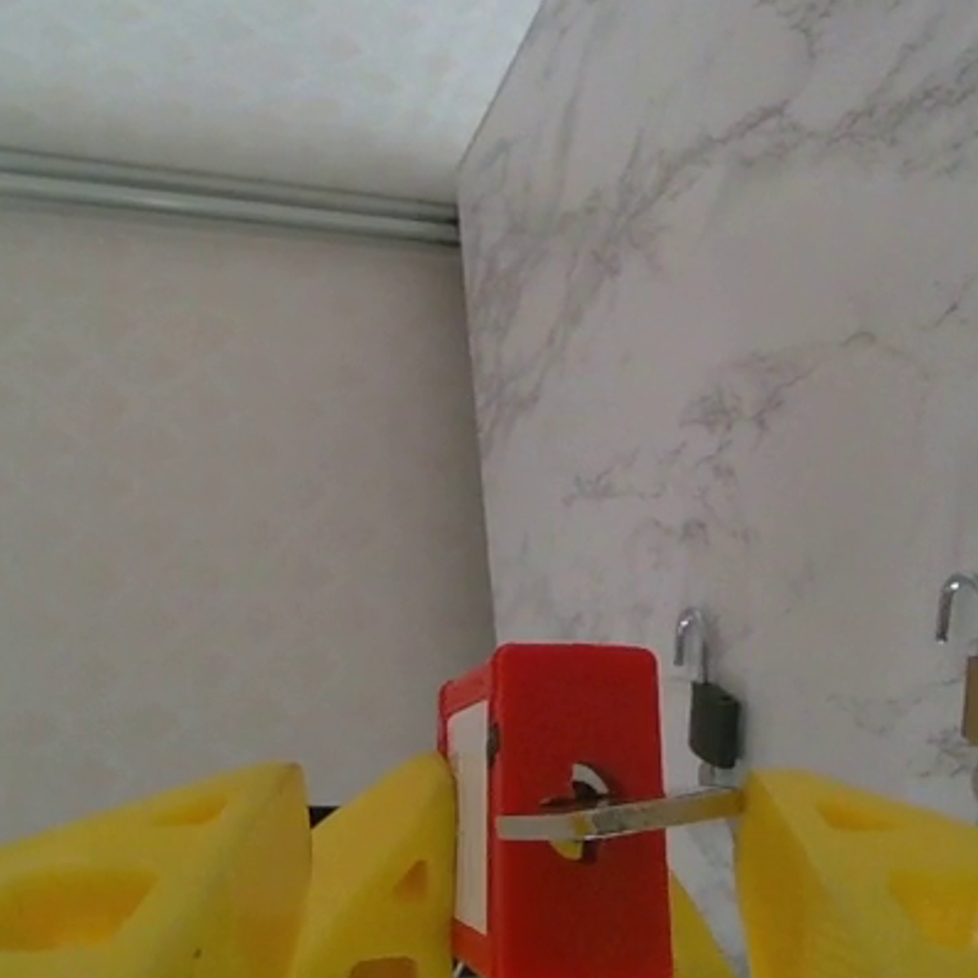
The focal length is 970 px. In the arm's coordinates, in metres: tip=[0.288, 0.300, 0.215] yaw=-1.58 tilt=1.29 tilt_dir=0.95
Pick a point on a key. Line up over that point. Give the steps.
Key: at (622, 819)
Going straight down, the gripper lands at: (659, 805)
Gap right in the image ≈ -0.005 m
Gap up in the image ≈ -0.002 m
Image right, in the arm's axes = (cos(yaw), sin(yaw)) = (cos(-1.58), sin(-1.58)) = (-0.009, -1.000)
Image up, in the arm's axes = (-sin(yaw), cos(yaw)) = (1.000, -0.009)
Move = gap right × image right + gap up × image up = -0.005 × (-0.009, -1.000) + (-0.002) × (1.000, -0.009) = (-0.002, 0.005) m
Goal = tip + move = (0.288, 0.300) + (-0.002, 0.005) = (0.286, 0.305) m
Length of the move = √((-0.002)² + 0.005²) = 0.005 m
Already lined up (within 0.02 m)? 0.005 < 0.02, so yes
